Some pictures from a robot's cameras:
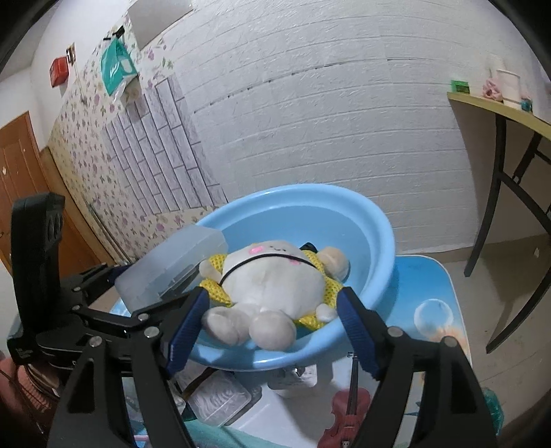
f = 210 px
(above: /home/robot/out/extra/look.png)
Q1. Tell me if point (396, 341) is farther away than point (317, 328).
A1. No

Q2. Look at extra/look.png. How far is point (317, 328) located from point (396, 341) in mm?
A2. 65

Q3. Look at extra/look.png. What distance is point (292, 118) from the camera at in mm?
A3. 594

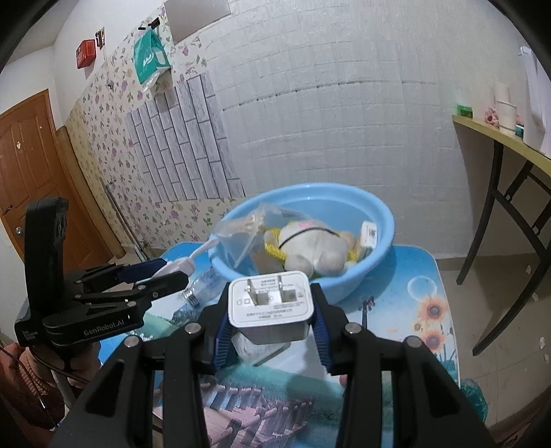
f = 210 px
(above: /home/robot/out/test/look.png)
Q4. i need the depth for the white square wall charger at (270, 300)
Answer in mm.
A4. 100

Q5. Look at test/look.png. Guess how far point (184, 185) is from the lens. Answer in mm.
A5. 1025

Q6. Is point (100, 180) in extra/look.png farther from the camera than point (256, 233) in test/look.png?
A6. Yes

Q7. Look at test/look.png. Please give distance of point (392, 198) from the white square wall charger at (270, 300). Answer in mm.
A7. 800

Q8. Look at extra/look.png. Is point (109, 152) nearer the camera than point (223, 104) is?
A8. No

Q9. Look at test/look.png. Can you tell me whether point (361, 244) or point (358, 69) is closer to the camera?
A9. point (361, 244)

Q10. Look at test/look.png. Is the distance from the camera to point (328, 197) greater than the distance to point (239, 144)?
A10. No

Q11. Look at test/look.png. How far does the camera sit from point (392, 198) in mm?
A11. 728

